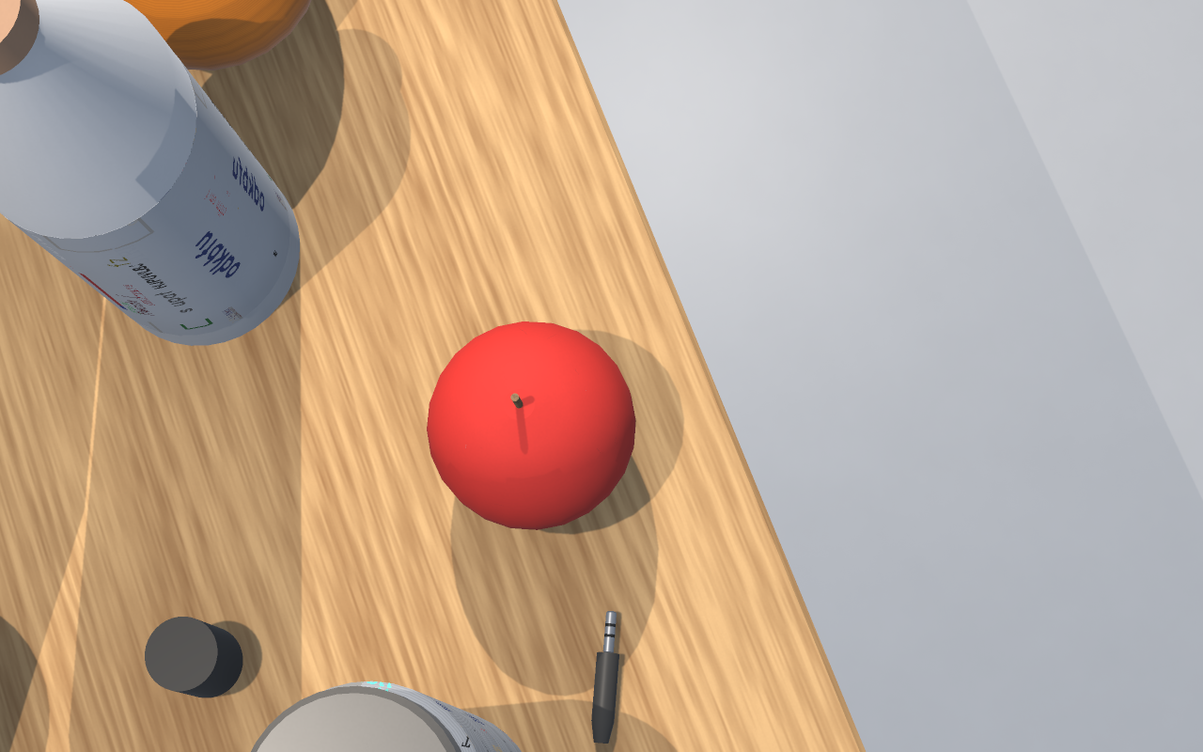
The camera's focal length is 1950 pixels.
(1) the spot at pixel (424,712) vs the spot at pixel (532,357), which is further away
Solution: The spot at pixel (532,357).
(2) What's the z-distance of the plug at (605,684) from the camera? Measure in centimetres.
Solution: About 64.2 cm.
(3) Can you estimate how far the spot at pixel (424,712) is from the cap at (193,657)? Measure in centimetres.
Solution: About 14.9 cm.
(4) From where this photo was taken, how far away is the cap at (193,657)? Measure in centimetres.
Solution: About 63.2 cm.
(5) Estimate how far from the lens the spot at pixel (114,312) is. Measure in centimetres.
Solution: About 69.6 cm.
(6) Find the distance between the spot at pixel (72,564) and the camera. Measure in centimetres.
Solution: About 67.6 cm.
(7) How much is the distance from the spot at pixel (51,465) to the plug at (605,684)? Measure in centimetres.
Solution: About 21.1 cm.
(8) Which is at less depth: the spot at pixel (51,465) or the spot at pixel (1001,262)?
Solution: The spot at pixel (51,465).
